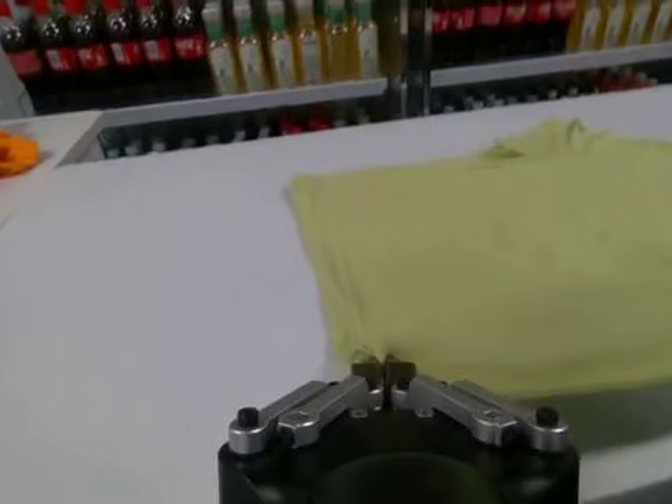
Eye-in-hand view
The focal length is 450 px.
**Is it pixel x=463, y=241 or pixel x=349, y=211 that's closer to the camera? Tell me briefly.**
Pixel x=463, y=241, by the look of it.

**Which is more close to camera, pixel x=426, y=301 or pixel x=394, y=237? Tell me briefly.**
Pixel x=426, y=301 is closest.

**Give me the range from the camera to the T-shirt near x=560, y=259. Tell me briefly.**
Close to 39.6 centimetres.

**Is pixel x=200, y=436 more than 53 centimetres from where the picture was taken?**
no

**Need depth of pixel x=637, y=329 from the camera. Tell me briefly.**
I'd say 32.5 centimetres.

